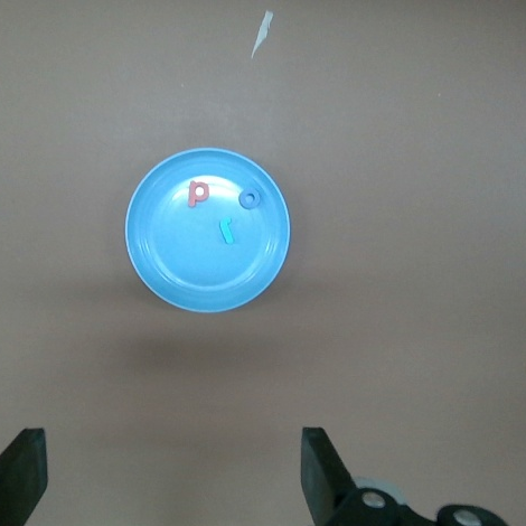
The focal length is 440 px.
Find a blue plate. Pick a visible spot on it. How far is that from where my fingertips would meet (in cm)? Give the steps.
Where the fingertips would meet: at (175, 437), depth ≈ 16.4 cm
Blue plate: at (207, 228), depth ≈ 54.2 cm
Forward = object depth − fingertip depth = 54.2 − 16.4 = 37.8 cm
Right of the fingertips ≈ 1.6 cm
Down from the fingertips ≈ -11.8 cm
Total distance = √(forward² + right² + down²) = √(37.8² + 1.6² + (-11.8)²) = 39.6 cm
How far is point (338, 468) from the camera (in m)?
0.121
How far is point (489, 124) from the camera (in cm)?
52.4
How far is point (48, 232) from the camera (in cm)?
54.9
